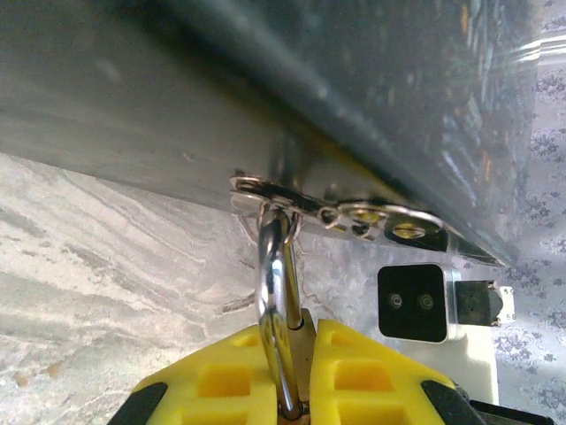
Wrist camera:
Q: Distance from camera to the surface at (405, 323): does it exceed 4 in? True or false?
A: true
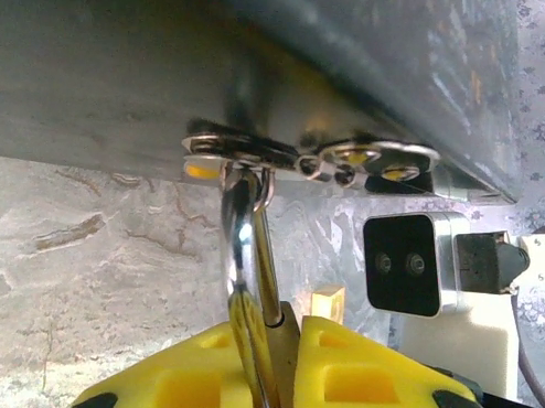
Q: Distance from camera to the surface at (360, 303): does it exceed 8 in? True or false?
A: true
